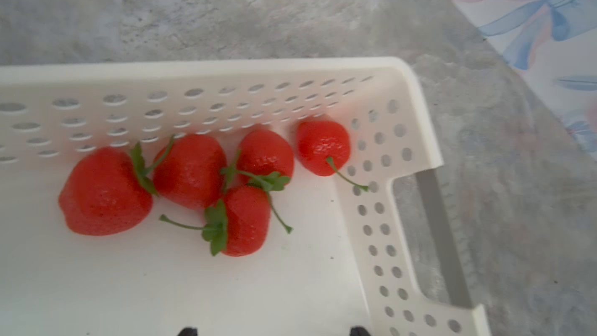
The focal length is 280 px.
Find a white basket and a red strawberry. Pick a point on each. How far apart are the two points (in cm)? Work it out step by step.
White basket: at (30, 317), depth ≈ 13.6 cm
Red strawberry: at (324, 142), depth ≈ 19.3 cm
Difference in the image plane ≈ 17.5 cm
Depth difference = 19.3 − 13.6 = 5.7 cm
Straight-line distance = √(difference in the image plane² + depth difference²) = √(17.5² + 5.7²) = 18.4 cm
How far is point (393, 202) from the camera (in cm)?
19.5
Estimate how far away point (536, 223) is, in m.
0.392
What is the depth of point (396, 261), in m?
0.198
